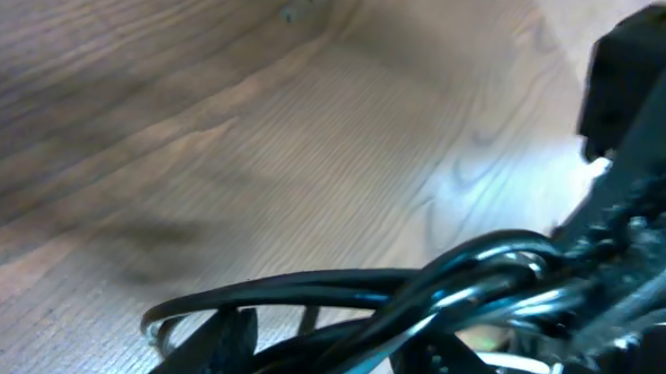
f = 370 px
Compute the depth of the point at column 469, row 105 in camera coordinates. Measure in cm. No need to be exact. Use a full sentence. From the lens, the point at column 469, row 105 is about 47 centimeters away.
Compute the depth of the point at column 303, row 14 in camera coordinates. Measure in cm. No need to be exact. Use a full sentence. From the lens, the point at column 303, row 14 is about 33 centimeters away.
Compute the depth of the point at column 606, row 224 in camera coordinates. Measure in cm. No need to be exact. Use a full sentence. From the lens, the point at column 606, row 224 is about 9 centimeters away.
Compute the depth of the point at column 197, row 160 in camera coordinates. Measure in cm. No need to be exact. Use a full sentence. From the lens, the point at column 197, row 160 is about 25 centimeters away.
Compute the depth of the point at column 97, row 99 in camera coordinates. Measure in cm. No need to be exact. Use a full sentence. From the lens, the point at column 97, row 99 is about 22 centimeters away.
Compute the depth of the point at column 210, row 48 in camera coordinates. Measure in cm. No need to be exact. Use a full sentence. From the lens, the point at column 210, row 48 is about 27 centimeters away.
